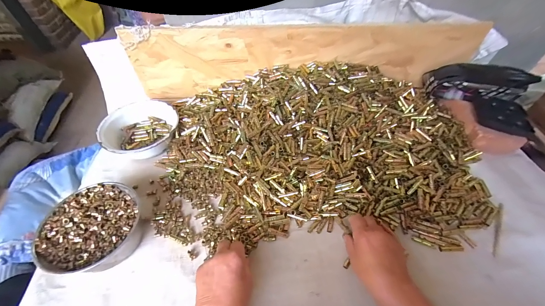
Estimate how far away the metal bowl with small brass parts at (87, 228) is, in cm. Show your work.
Edges: (35, 233), (143, 233)
Real size: about 19.4 cm
Size in the image = 143 - 35 = 108 px
Focal length: about 240 px
Depth = focal length * real size / size in the image = 240 * 19.4 / 108 = 43.1 cm
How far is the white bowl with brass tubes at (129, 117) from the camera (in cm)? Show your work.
Edges: (97, 129), (175, 129)
Real size: about 19.6 cm
Size in the image = 175 - 97 = 78 px
Depth = focal length * real size / size in the image = 240 * 19.6 / 78 = 60.3 cm
